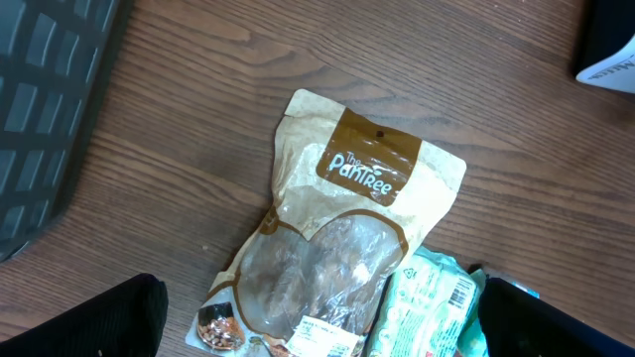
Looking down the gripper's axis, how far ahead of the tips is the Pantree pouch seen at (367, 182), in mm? 154 mm
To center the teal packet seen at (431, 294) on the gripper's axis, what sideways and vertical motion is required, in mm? right: 95 mm, then down: 133 mm
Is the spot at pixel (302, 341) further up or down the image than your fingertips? down
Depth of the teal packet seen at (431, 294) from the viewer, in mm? 270 mm
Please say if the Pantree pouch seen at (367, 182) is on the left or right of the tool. right
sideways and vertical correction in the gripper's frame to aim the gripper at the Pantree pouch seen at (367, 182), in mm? right: 39 mm, then down: 41 mm
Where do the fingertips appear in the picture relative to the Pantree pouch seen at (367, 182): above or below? below
